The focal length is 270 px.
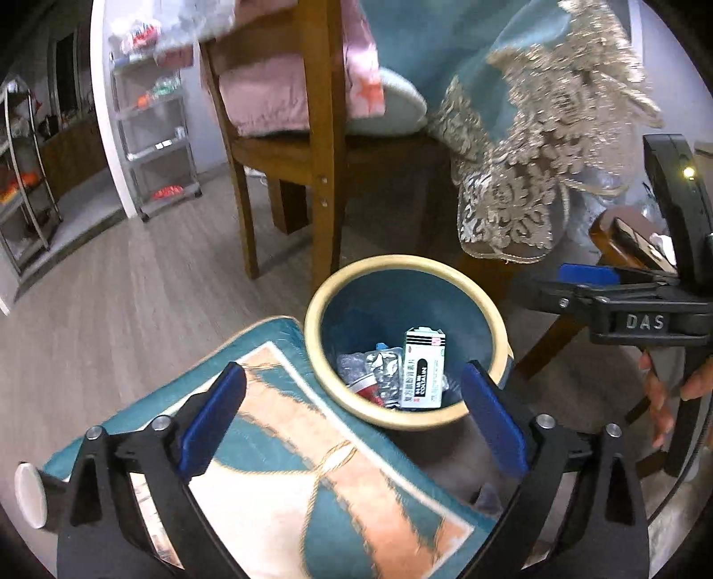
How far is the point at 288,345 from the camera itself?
0.33 m

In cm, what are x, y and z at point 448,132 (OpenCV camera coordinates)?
(15.7, -26.5, 38.0)

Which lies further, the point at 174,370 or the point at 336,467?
the point at 174,370

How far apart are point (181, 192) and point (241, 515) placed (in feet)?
4.52

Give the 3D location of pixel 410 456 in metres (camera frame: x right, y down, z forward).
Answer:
(0.108, 0.311, 0.443)

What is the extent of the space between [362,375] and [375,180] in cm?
31.6

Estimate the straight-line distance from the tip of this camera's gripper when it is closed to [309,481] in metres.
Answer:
0.19

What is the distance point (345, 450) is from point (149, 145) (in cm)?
150.5

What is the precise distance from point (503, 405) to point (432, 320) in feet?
1.29

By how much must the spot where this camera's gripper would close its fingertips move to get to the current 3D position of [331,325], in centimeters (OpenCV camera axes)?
(-3.0, 1.3, 25.5)

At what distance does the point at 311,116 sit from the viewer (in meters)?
0.30

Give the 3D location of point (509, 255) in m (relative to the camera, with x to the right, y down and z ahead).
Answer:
(0.230, -0.054, 0.357)

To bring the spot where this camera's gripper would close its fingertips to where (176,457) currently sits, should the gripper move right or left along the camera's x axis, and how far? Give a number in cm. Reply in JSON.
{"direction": "left", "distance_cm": 5.0}

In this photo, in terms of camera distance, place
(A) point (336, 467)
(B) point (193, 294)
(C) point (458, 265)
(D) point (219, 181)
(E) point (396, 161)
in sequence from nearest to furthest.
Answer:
(A) point (336, 467), (E) point (396, 161), (C) point (458, 265), (B) point (193, 294), (D) point (219, 181)

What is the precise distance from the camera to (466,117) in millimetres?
328

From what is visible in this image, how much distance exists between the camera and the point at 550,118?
0.659 feet

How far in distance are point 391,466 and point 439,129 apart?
49.2cm

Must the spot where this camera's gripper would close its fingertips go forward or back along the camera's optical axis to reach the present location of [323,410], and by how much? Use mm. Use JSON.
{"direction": "forward", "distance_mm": 148}

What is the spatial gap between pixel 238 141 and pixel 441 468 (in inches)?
30.37

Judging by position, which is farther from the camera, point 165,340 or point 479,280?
point 165,340

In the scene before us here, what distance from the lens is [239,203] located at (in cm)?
61.8

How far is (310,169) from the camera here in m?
0.36

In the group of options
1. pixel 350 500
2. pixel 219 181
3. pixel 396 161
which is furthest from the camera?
pixel 219 181

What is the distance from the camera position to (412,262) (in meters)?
0.42

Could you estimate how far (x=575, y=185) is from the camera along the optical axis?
0.774 ft

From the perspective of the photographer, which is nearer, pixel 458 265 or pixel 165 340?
pixel 458 265

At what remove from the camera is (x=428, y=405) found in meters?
0.42
